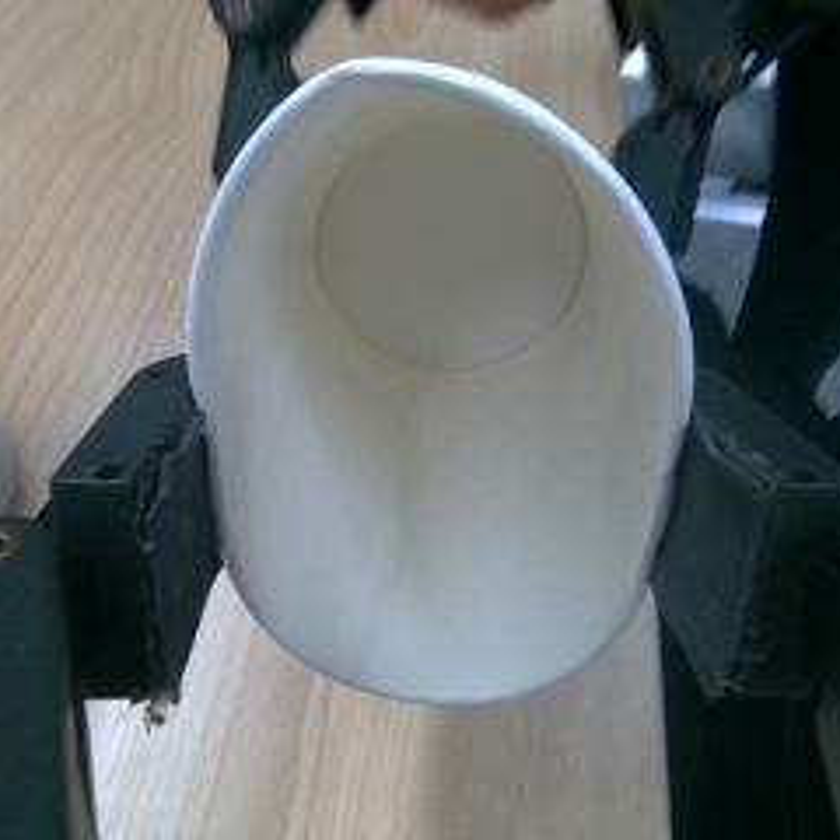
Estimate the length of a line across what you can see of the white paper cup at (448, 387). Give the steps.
Physical size ~ 5.9 cm
Edges: (191, 336), (679, 434)
Size in pixels = sqrt((679 - 191)**2 + (434 - 336)**2) = 498 px
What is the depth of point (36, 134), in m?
0.328
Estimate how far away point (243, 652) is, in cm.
20.0
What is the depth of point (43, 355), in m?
0.257
